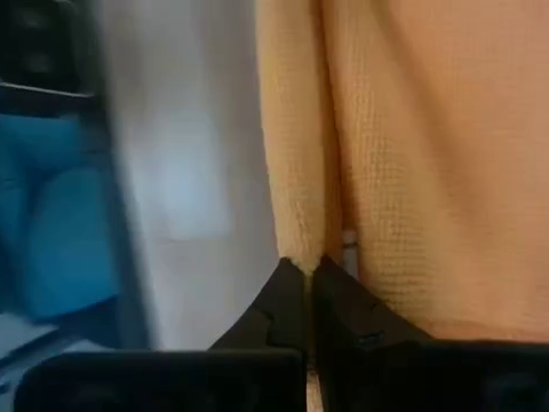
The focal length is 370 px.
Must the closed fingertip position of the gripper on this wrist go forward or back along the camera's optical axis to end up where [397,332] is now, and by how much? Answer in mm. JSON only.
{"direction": "back", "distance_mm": 46}

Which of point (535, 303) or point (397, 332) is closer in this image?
point (397, 332)

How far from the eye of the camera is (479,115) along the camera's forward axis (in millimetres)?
120

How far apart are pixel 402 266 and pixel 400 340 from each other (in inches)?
1.95

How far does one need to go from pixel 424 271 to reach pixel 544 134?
0.059 m

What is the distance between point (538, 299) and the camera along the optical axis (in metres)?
0.114

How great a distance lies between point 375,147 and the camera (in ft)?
0.355

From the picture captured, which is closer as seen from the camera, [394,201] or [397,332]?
[397,332]

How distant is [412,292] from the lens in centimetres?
10.7

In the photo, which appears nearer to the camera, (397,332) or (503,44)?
(397,332)

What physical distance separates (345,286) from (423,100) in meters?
0.069

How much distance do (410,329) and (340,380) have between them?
0.061ft

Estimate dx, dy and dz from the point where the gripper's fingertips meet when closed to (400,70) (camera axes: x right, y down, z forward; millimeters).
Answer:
(32, -61, 6)

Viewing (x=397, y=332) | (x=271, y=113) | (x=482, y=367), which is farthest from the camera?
(x=271, y=113)

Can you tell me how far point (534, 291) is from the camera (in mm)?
115

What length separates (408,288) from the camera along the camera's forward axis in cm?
10.7

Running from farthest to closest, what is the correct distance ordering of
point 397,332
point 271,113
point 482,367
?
point 271,113 > point 397,332 > point 482,367

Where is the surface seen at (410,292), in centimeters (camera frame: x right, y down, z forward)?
(3.9, 2.5, 10.7)

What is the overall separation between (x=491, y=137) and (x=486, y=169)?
0.034 ft

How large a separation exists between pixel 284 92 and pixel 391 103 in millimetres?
33

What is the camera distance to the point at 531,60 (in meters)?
0.119

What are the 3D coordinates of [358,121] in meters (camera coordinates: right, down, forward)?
(0.024, -0.024, 0.108)

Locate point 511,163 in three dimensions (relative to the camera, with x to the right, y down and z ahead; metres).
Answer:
(0.074, -0.013, 0.119)

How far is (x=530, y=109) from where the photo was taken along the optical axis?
0.389ft

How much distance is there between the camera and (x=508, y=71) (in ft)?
0.391

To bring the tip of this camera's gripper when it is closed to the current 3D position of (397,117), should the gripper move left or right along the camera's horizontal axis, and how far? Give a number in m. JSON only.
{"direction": "right", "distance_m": 0.030}

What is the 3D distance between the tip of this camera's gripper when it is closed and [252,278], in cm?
5.4
